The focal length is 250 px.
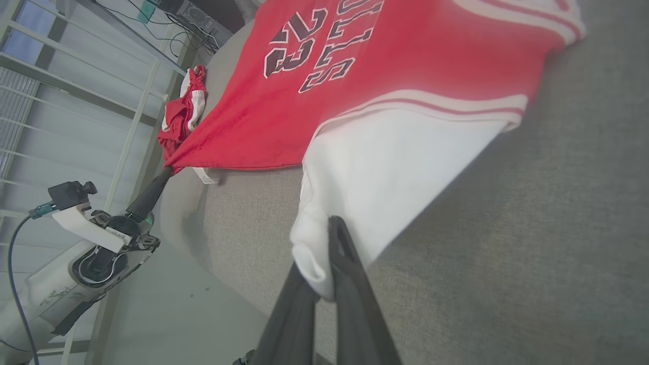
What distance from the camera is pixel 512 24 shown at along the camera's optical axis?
131mm

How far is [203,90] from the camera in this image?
51.5 cm

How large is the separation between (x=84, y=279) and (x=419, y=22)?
43.7cm

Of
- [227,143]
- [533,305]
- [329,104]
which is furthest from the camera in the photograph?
[227,143]

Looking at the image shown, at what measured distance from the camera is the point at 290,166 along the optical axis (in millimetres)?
243

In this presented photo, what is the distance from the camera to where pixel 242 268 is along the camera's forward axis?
280mm

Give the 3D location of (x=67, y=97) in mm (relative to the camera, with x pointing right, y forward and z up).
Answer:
(-1701, 1598, 556)

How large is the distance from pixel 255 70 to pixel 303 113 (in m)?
0.146

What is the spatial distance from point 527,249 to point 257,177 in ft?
0.788

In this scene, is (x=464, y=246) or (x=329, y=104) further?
(x=329, y=104)

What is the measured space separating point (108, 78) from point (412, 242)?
235.4 centimetres

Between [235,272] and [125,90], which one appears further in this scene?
[125,90]

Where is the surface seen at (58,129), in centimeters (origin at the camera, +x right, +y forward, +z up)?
(-175.6, 159.2, 34.6)

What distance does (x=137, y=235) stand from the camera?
0.330m

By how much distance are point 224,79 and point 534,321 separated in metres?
0.520

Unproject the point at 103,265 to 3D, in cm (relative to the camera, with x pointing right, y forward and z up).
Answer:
(-27.8, 30.8, -10.7)

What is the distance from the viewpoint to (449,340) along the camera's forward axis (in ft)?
0.443

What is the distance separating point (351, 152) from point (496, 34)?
0.335 feet

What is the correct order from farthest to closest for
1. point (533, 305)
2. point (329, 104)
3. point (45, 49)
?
1. point (45, 49)
2. point (329, 104)
3. point (533, 305)

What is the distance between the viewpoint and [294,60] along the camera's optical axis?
0.917 feet

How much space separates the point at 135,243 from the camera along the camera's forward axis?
329 millimetres

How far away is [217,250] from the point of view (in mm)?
324

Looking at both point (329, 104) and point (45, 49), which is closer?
point (329, 104)
